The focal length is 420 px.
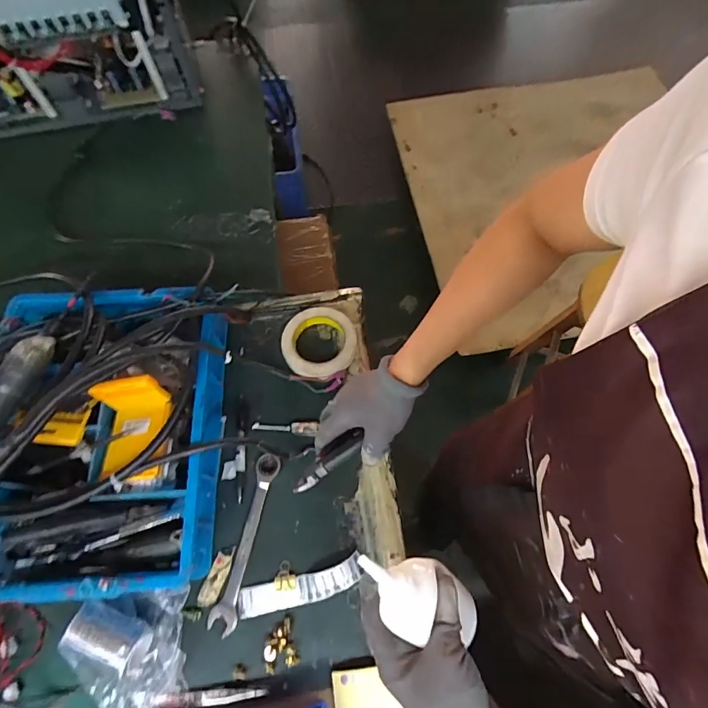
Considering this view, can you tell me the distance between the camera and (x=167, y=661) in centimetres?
47.0

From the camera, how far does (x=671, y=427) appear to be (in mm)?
191

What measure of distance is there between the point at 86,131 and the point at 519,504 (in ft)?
3.02

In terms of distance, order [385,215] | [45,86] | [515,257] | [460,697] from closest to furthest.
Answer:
[460,697] → [515,257] → [45,86] → [385,215]

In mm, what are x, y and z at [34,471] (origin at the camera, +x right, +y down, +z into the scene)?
(-402, 148, 534)

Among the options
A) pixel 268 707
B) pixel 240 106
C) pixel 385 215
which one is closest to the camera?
pixel 268 707

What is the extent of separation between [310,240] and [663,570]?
42.80 inches

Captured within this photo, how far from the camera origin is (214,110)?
3.510 ft

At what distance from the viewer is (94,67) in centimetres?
78.8

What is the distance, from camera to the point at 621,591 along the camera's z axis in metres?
0.21

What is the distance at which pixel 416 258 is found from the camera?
156.8 cm

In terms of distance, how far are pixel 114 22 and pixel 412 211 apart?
1.09 meters

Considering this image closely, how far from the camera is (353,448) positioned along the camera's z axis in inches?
18.06

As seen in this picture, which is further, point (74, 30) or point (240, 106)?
point (240, 106)

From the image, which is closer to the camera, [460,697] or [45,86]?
[460,697]

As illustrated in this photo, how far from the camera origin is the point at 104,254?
2.226ft

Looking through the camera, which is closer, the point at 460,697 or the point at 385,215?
the point at 460,697

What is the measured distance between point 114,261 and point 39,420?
13.01 inches

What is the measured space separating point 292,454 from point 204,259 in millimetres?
342

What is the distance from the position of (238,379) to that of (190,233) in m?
0.29

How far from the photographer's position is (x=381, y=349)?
1506 millimetres

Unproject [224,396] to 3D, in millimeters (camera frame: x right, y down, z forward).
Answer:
(-183, 59, 595)

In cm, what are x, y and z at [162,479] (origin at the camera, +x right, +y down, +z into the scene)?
(-23.3, 15.3, 51.3)
